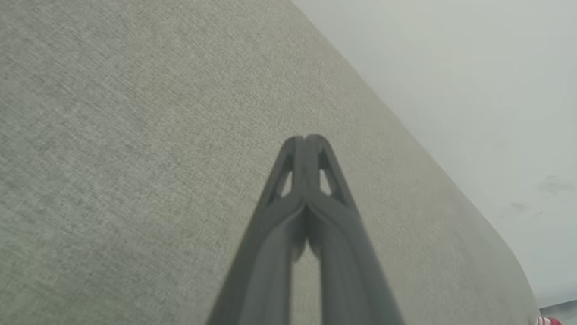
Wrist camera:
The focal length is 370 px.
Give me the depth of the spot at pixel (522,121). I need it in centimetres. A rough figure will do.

69 centimeters

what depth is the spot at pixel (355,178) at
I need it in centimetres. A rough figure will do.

32 centimeters

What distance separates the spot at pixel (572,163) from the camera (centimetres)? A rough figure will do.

74 centimeters

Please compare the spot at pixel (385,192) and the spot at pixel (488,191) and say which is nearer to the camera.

the spot at pixel (385,192)

